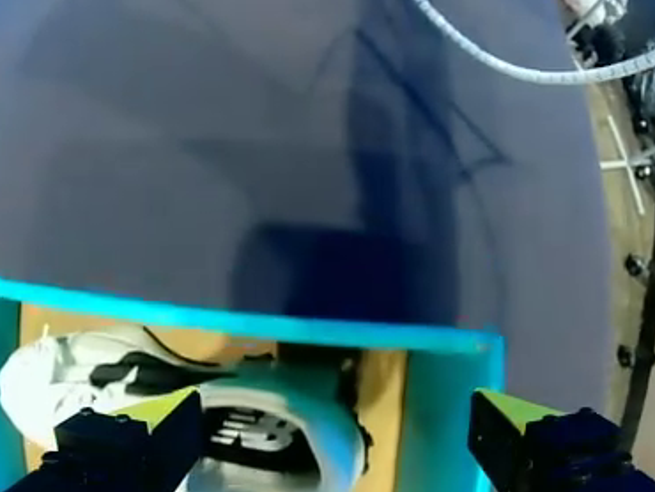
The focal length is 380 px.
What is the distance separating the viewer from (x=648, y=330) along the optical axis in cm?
105.4

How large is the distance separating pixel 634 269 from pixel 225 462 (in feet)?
5.206

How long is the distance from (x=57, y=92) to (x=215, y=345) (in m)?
0.334

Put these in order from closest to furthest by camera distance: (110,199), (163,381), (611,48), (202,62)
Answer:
(163,381), (110,199), (202,62), (611,48)

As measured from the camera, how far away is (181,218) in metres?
0.298

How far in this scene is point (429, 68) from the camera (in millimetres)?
345

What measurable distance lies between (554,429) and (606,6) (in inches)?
90.19

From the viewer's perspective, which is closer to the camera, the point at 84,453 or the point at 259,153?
the point at 84,453

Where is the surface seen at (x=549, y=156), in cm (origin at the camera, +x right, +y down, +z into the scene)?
(23.3, -9.6, 33.7)

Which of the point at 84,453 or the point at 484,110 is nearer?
the point at 84,453

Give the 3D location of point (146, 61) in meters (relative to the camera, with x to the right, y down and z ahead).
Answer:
(-0.192, -0.195, 0.327)

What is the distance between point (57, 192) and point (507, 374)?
17.92 inches

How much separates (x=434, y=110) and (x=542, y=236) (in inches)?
6.31

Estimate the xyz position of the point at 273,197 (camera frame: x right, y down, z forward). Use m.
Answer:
(-0.045, -0.040, 0.307)

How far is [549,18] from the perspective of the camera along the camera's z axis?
0.386 meters

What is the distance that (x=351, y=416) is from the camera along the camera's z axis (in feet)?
0.709

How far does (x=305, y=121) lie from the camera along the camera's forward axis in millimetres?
323

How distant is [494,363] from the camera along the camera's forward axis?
15.2cm

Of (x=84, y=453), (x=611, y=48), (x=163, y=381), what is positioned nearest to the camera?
(x=84, y=453)

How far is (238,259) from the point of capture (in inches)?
11.62

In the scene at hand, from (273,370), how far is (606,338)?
33.3 cm

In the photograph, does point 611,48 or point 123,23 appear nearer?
point 123,23

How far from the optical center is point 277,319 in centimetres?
15.2
